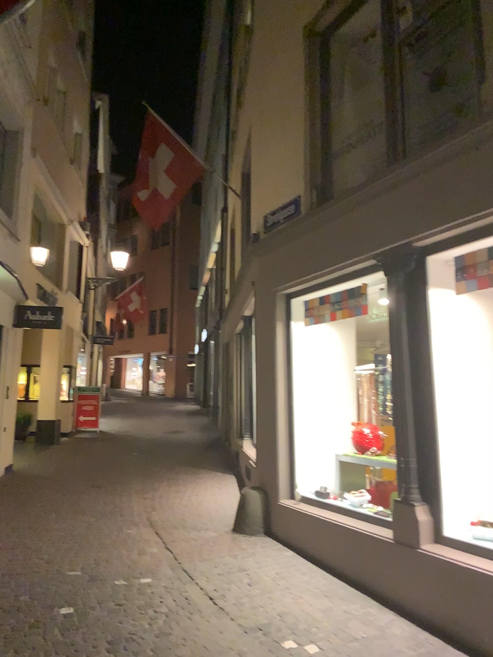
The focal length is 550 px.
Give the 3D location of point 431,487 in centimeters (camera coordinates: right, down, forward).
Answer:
(141, 126, 415)

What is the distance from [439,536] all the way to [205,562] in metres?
2.03

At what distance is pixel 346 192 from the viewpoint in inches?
193

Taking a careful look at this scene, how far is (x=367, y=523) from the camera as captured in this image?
456 centimetres

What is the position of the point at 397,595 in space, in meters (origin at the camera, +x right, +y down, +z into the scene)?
(1.13, 2.03, 4.04)

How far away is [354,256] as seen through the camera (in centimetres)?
486

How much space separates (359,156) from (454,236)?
55.8 inches

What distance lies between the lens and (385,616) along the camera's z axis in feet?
12.9

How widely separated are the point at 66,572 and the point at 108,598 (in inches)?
24.6

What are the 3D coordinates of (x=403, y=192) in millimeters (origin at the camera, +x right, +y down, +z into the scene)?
(1235, -1010, 4277)

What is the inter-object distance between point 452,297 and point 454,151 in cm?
117

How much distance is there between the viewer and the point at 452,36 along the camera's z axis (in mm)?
4039

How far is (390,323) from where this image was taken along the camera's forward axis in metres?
4.50

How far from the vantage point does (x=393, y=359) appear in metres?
4.42

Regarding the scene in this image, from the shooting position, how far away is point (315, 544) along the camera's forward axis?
493 centimetres

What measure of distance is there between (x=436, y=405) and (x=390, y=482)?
1.03 meters

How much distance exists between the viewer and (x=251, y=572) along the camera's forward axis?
183 inches
